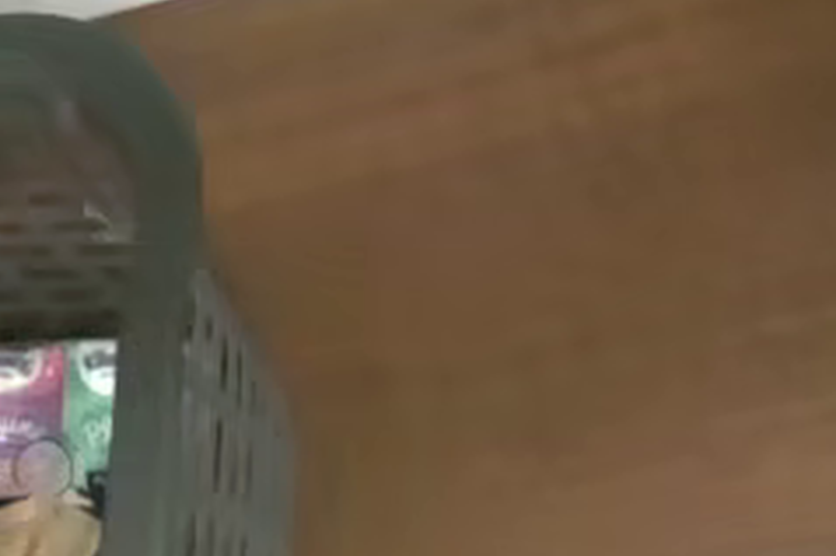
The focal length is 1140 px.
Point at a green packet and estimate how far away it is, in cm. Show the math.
Position in the image: (82, 403)
Edges: (85, 484), (93, 340)
Apparent span = sqrt((93 - 85)^2 + (484 - 340)^2) = 144 px
Physical span ≈ 6.2 cm
Distance from the camera = focal length * physical span / apparent span = 1140 * 6.2 / 144 = 49.1 cm
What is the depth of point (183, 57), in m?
0.681
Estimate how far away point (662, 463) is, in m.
0.544
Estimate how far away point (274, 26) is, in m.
0.680
